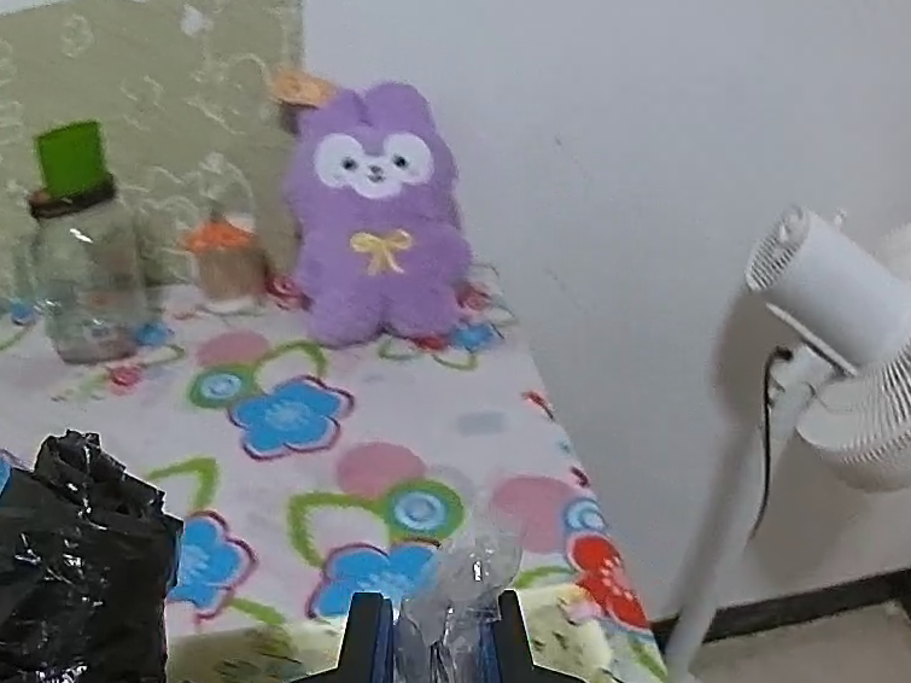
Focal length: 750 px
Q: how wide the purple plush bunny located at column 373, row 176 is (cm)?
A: 12.5 centimetres, roughly.
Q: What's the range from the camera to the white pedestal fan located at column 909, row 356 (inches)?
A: It's roughly 22.0 inches from the lens.
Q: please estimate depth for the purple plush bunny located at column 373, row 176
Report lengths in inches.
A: It's about 21.4 inches away.
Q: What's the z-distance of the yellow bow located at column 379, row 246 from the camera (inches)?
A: Estimated at 21.3 inches.
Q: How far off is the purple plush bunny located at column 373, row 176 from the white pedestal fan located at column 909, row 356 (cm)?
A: The distance is about 48.5 centimetres.
